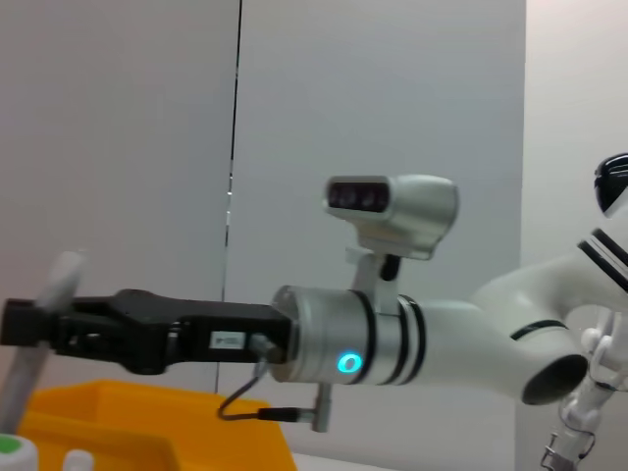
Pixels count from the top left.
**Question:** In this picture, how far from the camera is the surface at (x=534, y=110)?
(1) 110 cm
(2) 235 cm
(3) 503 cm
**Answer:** (2)

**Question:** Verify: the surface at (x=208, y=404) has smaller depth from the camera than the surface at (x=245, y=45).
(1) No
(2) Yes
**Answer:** (2)

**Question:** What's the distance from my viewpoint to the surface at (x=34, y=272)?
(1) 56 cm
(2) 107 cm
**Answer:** (1)

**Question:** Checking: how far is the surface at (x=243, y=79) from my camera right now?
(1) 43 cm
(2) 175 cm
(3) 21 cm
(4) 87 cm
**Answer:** (4)

